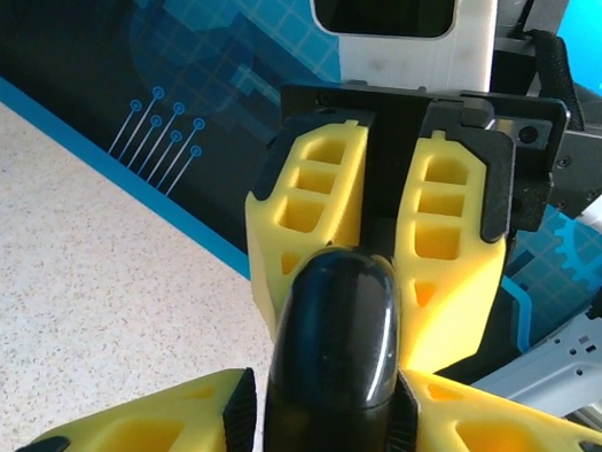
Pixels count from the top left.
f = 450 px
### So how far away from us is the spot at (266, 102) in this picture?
Approx. 65.2 cm

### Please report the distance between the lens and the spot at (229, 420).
Approx. 7.1 cm

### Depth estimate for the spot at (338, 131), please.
Approx. 13.1 cm

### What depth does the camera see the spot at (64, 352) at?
Approx. 43.3 cm

